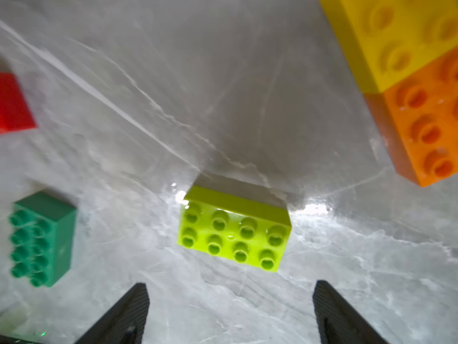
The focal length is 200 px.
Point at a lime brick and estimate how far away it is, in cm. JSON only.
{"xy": [232, 227], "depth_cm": 11.5}
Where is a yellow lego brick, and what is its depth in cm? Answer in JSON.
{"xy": [394, 33], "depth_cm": 7.8}
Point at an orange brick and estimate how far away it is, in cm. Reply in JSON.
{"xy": [434, 116], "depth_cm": 8.5}
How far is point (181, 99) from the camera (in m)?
0.117
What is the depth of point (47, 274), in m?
0.156
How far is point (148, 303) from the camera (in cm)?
9.8
